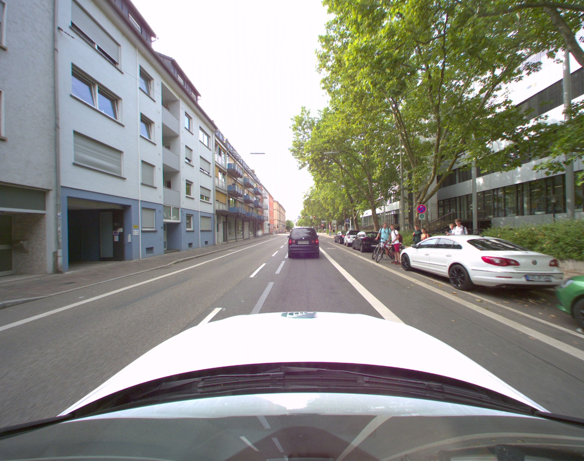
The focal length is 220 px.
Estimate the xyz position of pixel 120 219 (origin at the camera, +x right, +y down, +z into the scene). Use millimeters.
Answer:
(-9561, -536, 11892)

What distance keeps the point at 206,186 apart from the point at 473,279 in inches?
847

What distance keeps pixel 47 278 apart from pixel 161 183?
8.39 m

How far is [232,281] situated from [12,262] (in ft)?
28.3

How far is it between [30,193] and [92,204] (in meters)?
2.28

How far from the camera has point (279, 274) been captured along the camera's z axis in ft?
24.9

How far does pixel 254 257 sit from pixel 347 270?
6.36 meters

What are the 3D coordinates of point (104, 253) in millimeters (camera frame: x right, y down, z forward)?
(-10487, 1327, 11962)

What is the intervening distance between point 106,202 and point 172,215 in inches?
209

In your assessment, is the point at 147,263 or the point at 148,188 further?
the point at 148,188

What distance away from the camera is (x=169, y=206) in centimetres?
1562

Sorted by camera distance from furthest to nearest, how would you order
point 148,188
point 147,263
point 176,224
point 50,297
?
1. point 176,224
2. point 148,188
3. point 147,263
4. point 50,297

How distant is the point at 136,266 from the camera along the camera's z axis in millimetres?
10420

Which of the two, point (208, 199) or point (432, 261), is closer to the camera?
point (432, 261)

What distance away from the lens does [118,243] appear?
1188cm

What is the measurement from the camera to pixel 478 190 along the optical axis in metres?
25.7

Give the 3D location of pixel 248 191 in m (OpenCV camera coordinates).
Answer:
(-8.62, -6.76, 39.79)

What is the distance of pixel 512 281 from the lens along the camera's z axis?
15.5 ft

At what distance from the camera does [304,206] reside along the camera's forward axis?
6408 centimetres

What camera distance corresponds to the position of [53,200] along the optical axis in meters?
8.22

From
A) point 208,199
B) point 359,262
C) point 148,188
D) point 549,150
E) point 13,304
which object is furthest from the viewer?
point 208,199

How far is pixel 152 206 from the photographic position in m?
13.7
